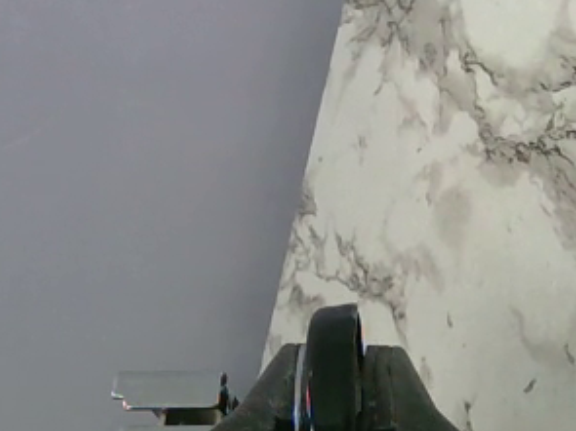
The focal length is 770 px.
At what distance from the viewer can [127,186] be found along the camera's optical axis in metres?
0.488

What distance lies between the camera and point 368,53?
39.1 centimetres

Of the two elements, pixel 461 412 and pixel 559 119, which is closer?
pixel 559 119

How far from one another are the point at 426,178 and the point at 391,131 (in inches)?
1.94

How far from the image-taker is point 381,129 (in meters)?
0.356

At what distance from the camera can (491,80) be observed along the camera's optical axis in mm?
263

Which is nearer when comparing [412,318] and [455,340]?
[455,340]

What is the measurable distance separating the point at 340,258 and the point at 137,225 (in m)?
0.165

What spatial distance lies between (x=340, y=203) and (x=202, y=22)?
152mm

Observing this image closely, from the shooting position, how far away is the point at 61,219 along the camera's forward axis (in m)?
0.485

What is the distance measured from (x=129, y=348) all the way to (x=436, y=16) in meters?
0.310

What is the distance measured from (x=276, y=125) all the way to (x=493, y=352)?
0.947 ft

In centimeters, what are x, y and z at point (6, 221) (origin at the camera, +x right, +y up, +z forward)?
(-16.6, -0.4, 47.9)

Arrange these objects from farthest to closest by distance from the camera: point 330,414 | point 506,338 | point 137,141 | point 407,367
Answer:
point 137,141 → point 506,338 → point 407,367 → point 330,414

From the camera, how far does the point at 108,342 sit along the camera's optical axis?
20.21 inches

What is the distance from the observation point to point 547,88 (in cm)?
22.8

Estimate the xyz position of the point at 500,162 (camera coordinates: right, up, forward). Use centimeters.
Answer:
(7.0, 1.7, 24.8)

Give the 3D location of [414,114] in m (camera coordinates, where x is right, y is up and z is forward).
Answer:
(0.054, 0.043, 0.324)

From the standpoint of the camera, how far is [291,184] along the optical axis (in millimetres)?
507

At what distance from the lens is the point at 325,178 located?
0.428m

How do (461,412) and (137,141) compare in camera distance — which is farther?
(137,141)

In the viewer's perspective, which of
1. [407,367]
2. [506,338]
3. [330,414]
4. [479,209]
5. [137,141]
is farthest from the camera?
[137,141]

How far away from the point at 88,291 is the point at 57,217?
51 millimetres
